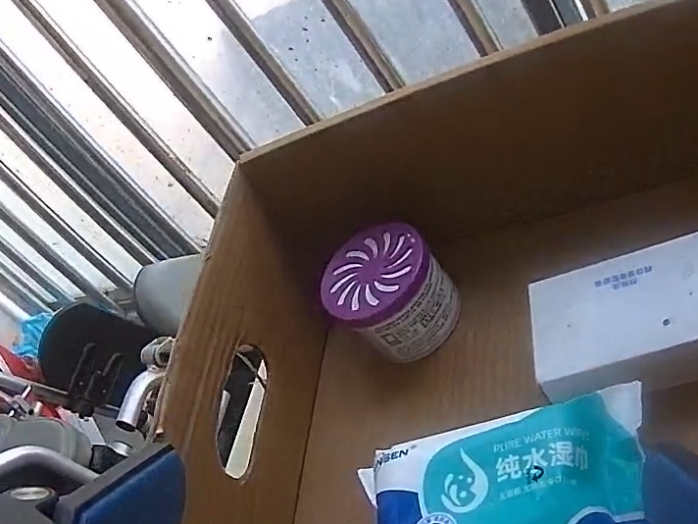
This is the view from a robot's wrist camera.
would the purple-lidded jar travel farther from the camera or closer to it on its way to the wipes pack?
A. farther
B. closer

B

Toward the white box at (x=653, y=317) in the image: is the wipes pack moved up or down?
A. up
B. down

A

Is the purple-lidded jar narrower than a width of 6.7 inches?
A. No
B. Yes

B

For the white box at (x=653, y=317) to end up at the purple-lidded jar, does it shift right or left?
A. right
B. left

B

